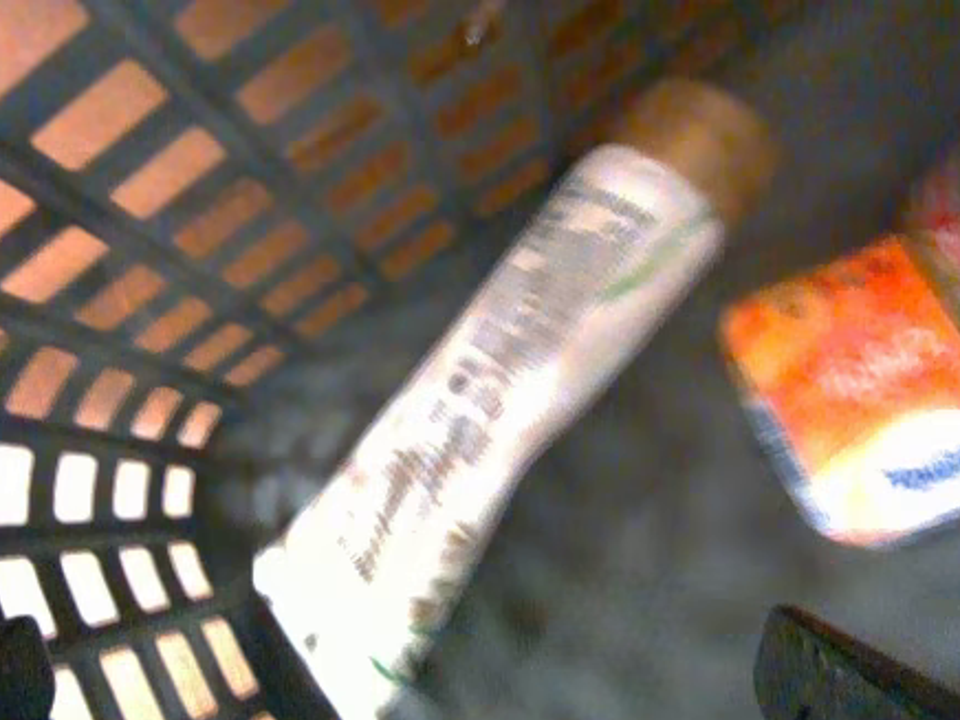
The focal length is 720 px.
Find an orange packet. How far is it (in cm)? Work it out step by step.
Position in the image: (903, 441)
Edge pixels: (820, 269), (945, 519)
Size in the image = √((945 - 820)² + (519 - 269)²) = 280 px
True size ≈ 7.6 cm
Distance from the camera = focal length · true size / size in the image = 720 · 7.6 / 280 = 19.5 cm
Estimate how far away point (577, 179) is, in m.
0.22
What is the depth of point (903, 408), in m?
0.19
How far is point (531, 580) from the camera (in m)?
0.24
